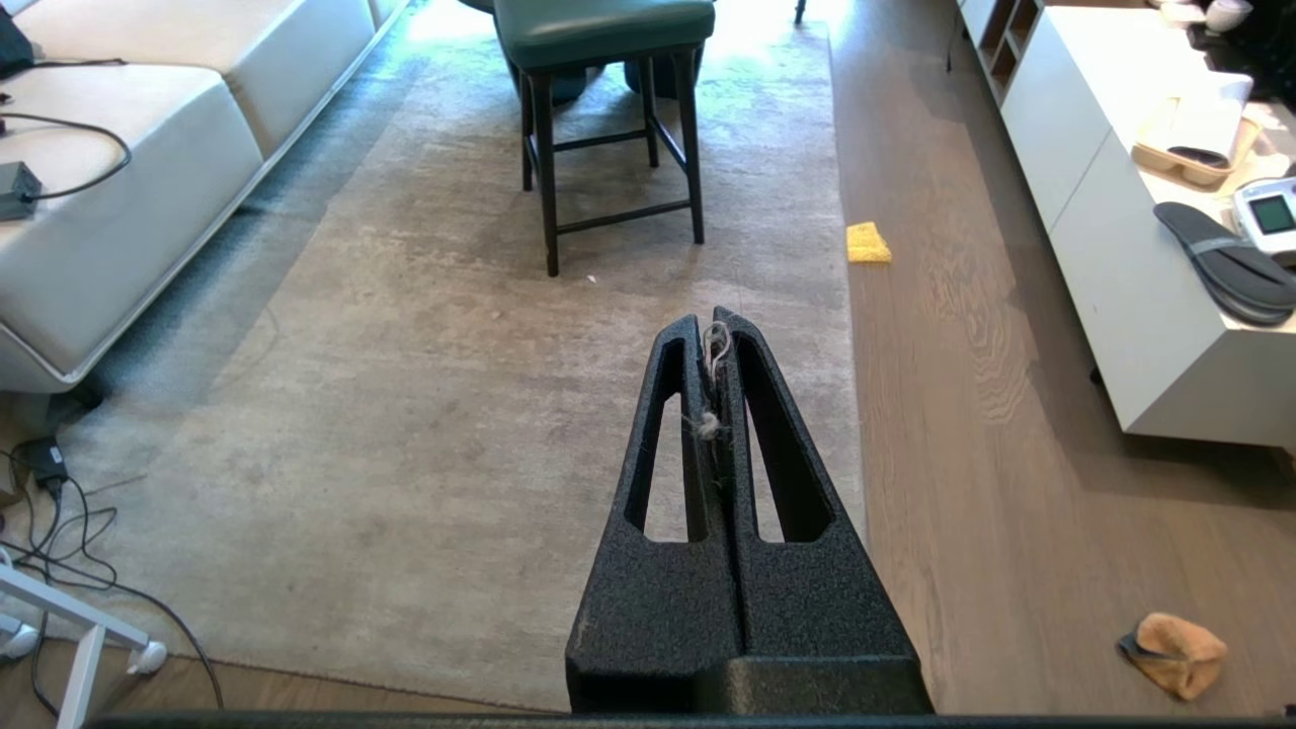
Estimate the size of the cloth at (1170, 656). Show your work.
True size: about 11.6 cm
Endpoints: (1151, 680), (1197, 625)
Size in pixels = sqrt((1197 - 1151)^2 + (680 - 625)^2) = 72 px
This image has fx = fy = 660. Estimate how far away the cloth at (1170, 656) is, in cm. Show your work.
Distance = focal length * true size / size in pixels = 660 * 11.6 / 72 = 106.3 cm
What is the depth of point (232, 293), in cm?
167.6
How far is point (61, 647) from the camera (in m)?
1.17
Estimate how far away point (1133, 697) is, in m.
1.05
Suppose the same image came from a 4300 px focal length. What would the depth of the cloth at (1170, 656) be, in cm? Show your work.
Distance = focal length * true size / size in pixels = 4300 * 11.6 / 72 = 692.8 cm
